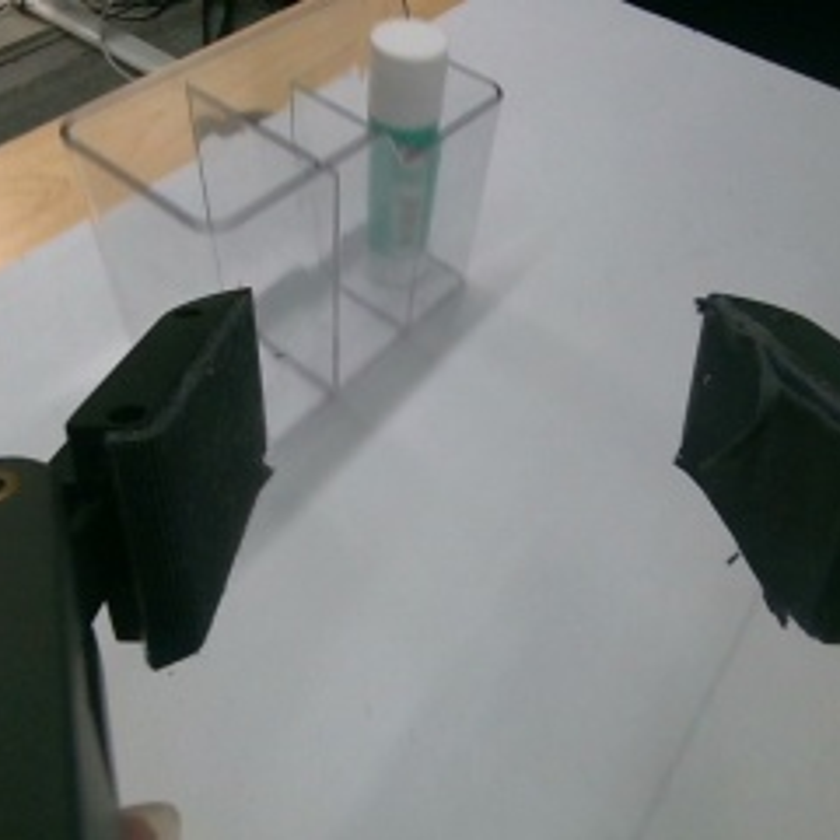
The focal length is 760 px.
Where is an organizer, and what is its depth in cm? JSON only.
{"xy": [222, 152], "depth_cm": 23.2}
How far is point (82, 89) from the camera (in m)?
1.47
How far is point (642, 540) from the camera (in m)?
0.25
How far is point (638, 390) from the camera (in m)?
0.29
